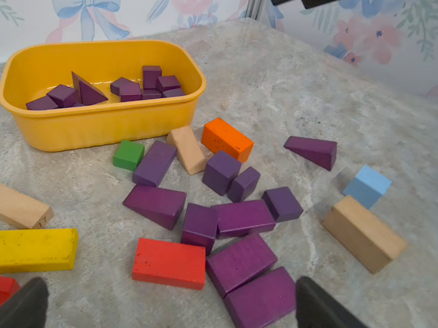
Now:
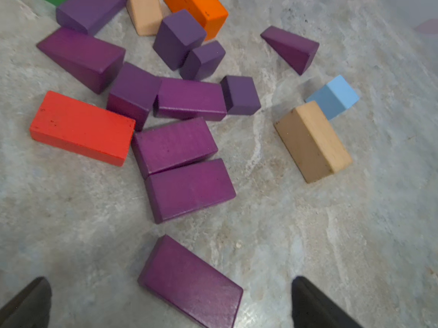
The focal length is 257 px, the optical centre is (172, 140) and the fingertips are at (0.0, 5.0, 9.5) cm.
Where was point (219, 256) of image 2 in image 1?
out of view
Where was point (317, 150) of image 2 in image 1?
[368, 241]
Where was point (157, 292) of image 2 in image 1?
out of view
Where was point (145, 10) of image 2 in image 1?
[191, 156]
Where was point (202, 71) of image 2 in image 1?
[246, 192]
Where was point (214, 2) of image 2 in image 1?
[241, 137]
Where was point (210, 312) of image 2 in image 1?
out of view
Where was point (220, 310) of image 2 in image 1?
out of view
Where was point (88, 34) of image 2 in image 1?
[156, 186]
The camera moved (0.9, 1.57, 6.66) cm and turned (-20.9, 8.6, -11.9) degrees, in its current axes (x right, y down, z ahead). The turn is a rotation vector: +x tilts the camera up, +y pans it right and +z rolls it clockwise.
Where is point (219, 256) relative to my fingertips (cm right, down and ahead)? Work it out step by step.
Same point in image 1: out of view, so can't triangulate
Estimated depth ~ 17.7 cm
Right of the camera ~ 3.3 cm
Down from the camera ~ 7.5 cm
Offset = (right, down, depth) - fingertips = (3.3, 7.5, 17.7) - (0.0, 5.0, 9.5) = (3.3, 2.5, 8.2) cm
If I closed now, would that point be between the fingertips? no
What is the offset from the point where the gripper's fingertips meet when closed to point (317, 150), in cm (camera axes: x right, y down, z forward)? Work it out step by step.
Same point in image 1: (368, 241)
Lens distortion: small, but non-square pixels can throw off triangulation
Estimated depth ~ 21.1 cm
Right of the camera = (x - centre x) * depth / focal length = (317 - 172) * 21.1 / 257 = 11.9 cm
Down from the camera = (y - centre y) * depth / focal length = (150 - 140) * 21.1 / 257 = 0.8 cm
Offset = (right, down, depth) - fingertips = (11.9, 0.8, 21.1) - (0.0, 5.0, 9.5) = (11.9, -4.2, 11.6) cm
If I closed now, would that point be between the fingertips? no
